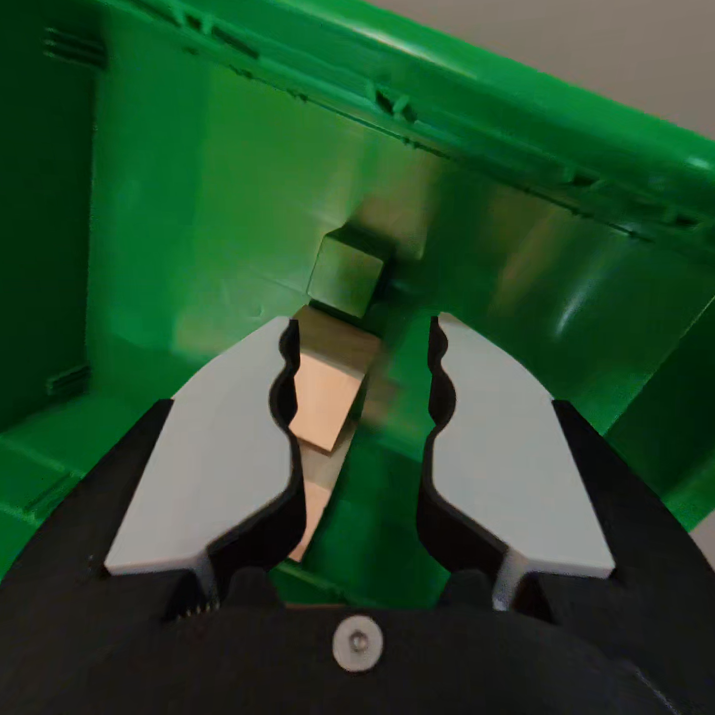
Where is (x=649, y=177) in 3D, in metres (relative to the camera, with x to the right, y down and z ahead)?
(0.053, -0.033, 0.076)

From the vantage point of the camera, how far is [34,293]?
19.4 cm

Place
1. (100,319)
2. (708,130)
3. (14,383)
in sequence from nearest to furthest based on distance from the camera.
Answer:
(708,130), (14,383), (100,319)

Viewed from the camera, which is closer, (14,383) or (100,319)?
(14,383)

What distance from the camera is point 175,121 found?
177 millimetres

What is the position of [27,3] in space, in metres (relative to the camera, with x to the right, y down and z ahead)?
(-0.109, -0.118, 0.143)

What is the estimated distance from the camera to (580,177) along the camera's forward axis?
0.312 feet

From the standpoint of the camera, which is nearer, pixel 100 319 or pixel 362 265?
pixel 362 265

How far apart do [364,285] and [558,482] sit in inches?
4.16

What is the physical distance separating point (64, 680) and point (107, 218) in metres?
0.201

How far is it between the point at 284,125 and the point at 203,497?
15.0 cm

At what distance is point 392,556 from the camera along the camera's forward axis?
0.225 m

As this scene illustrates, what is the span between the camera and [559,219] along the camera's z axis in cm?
15.9

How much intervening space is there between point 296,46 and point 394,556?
221mm

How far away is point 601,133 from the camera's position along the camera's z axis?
2.62 inches

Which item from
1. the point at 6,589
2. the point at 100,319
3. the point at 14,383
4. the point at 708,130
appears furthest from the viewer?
the point at 100,319

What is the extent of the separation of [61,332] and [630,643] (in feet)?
0.832

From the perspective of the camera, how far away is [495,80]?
66 mm

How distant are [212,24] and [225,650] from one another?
0.389 feet

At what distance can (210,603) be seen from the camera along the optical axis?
2.64 inches

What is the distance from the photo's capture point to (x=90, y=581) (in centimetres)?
6.1

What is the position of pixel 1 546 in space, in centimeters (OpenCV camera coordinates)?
(-14.4, 7.7, 17.6)

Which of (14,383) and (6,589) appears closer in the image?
(6,589)
